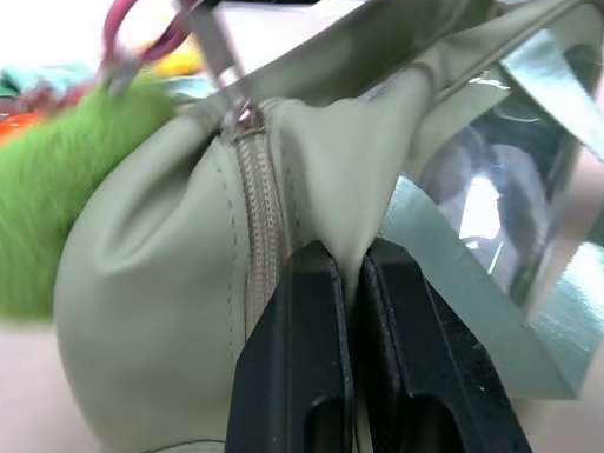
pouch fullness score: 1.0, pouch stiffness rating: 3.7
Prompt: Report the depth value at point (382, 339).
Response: 6.6 cm

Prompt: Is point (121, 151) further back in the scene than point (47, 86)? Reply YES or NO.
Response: NO

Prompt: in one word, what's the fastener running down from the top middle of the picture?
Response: zipper

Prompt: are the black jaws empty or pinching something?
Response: pinching something

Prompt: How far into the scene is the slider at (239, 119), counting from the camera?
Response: 10.4 cm

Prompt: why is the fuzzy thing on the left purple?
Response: it isn't, it's bright green

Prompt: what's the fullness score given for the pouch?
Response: 1.0

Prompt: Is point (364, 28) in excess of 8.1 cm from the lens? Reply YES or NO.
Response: YES

